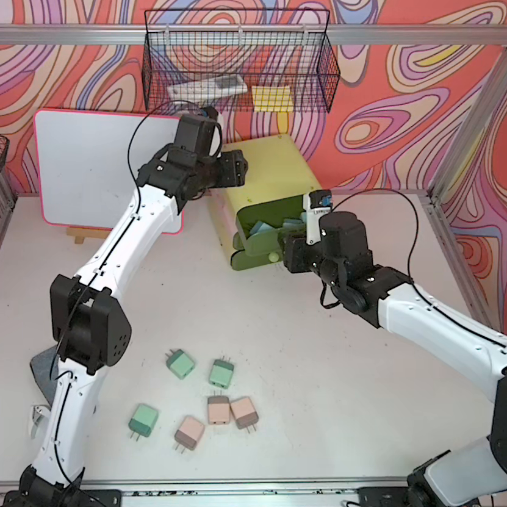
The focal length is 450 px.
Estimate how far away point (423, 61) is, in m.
0.982
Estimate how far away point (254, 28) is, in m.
0.899
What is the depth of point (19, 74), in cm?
99.2
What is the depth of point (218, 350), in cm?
93.4
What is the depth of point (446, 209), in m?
1.233
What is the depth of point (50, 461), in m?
0.638
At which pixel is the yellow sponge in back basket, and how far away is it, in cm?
(281, 97), 92.7 cm
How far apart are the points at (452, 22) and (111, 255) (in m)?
0.845
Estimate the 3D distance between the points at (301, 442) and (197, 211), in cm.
59.9
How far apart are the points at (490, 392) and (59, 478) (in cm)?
56.7
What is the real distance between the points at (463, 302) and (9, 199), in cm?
117.2
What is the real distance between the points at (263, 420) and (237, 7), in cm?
81.4
